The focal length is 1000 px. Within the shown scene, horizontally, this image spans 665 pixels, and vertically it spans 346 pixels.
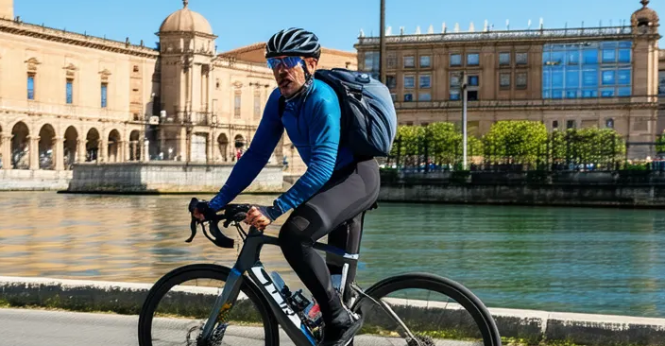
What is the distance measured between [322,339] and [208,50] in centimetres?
7534

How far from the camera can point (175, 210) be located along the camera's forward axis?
99.8 ft

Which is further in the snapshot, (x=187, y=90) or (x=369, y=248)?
(x=187, y=90)

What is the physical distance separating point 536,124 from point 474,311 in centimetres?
7751

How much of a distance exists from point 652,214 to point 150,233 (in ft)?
70.4

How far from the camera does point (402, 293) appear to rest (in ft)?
13.4

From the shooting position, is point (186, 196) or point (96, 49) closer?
point (186, 196)

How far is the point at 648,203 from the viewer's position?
3936 cm

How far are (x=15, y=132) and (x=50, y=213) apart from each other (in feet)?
128

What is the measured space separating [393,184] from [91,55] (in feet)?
113

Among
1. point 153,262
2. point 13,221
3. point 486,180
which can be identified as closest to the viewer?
point 153,262

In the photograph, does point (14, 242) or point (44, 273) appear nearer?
point (44, 273)

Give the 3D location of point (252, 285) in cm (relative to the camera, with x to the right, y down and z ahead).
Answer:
(-34, 47, 421)

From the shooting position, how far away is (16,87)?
62.7m

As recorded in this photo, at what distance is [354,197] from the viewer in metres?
4.07

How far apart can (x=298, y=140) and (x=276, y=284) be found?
607 millimetres

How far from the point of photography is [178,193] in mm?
46175

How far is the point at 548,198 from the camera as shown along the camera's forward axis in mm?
40733

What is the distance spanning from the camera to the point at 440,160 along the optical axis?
54235mm

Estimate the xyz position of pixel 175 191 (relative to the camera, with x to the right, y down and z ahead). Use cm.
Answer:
(-731, 86, 4614)

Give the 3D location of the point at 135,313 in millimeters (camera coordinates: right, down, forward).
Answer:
(-1378, 981, 6947)

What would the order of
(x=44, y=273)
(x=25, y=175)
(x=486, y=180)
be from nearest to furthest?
(x=44, y=273) → (x=486, y=180) → (x=25, y=175)

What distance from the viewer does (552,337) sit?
5.92 metres
